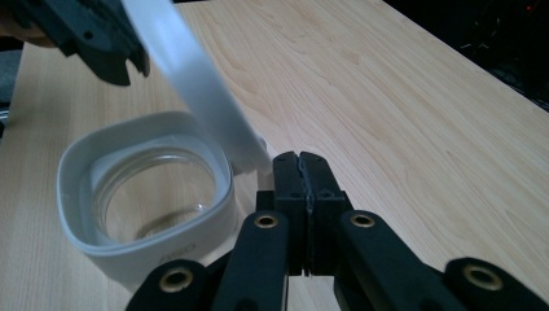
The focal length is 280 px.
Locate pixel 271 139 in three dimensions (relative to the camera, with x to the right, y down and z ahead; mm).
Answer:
(-2, -18, 291)

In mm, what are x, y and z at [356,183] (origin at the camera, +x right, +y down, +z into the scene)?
(78, 25, 263)

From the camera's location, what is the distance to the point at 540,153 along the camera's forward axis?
30.7 cm

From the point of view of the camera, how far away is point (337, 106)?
0.332 meters

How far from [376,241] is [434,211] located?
224 millimetres

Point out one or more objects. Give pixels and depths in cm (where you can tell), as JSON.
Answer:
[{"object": "jar", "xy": [146, 197], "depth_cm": 23.7}, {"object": "lid", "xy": [196, 84]}]

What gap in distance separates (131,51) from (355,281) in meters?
0.110

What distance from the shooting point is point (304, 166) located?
98 millimetres

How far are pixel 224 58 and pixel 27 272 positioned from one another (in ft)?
0.987

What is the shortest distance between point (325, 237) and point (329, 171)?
0.024m

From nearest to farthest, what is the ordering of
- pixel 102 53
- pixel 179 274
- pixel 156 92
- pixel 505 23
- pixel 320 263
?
1. pixel 179 274
2. pixel 320 263
3. pixel 102 53
4. pixel 156 92
5. pixel 505 23

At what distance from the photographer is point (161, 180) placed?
24.8cm

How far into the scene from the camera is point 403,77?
38.5cm

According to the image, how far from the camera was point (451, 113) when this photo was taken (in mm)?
341

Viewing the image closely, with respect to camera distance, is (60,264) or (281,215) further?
(60,264)

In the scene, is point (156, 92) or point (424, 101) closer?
point (156, 92)

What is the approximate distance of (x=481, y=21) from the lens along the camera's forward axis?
4.578 ft

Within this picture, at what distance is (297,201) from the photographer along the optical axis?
0.260 feet
